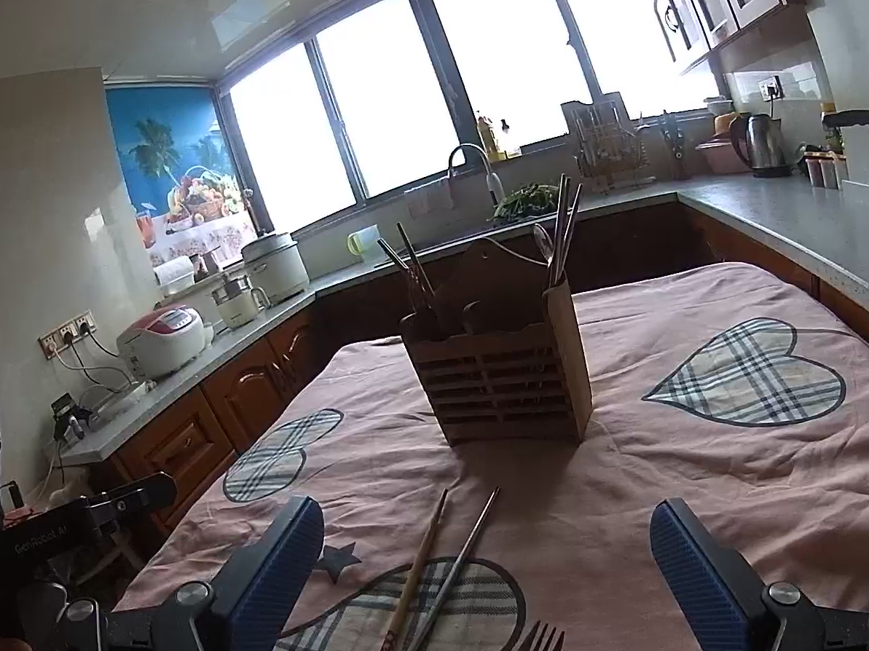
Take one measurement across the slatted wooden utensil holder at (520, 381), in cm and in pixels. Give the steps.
True span ≈ 18.6 cm
Opposite edges: (473, 244), (511, 437)
Span in the image = √((511 - 473)² + (437 - 244)²) = 197 px
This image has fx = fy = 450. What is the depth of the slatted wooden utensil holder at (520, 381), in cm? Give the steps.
Distance = focal length × true span / span in the image = 450 × 18.6 / 197 = 42.5 cm
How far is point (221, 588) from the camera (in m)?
0.074
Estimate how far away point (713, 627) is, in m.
0.074
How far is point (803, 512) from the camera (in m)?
0.217
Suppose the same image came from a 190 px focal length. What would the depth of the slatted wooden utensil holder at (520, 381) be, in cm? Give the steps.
Distance = focal length × true span / span in the image = 190 × 18.6 / 197 = 17.9 cm
